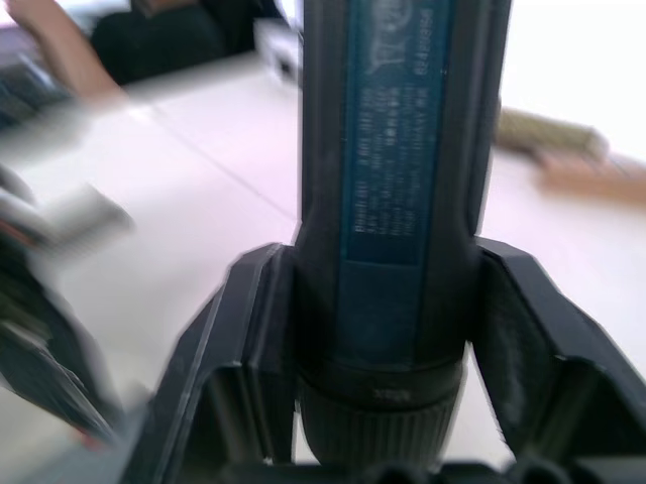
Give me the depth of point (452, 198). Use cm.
6.5 cm.

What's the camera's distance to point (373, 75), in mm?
60 mm.

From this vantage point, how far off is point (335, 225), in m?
0.068 m.

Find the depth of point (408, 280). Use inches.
2.7 in.

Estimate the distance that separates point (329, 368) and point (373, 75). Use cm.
5.3 cm.

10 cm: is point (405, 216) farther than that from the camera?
No.

